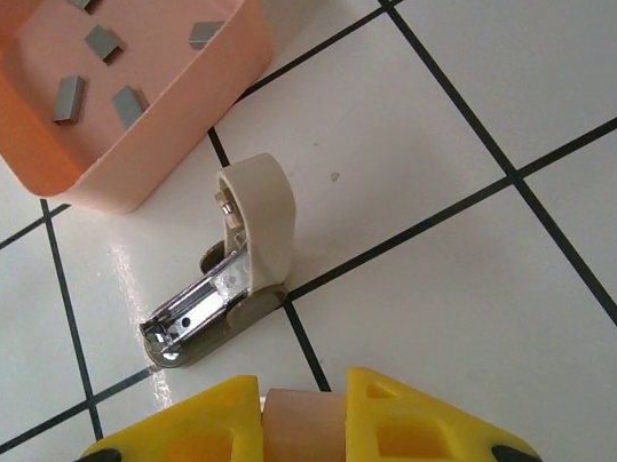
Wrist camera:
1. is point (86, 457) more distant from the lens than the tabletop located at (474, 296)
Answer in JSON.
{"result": false}
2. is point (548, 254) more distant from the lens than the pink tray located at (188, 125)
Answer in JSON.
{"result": false}
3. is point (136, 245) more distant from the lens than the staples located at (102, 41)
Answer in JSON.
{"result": false}
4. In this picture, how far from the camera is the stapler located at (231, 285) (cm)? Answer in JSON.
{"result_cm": 16.8}
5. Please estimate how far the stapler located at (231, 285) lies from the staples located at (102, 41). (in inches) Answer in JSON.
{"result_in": 6.9}
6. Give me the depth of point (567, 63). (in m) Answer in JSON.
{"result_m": 0.179}
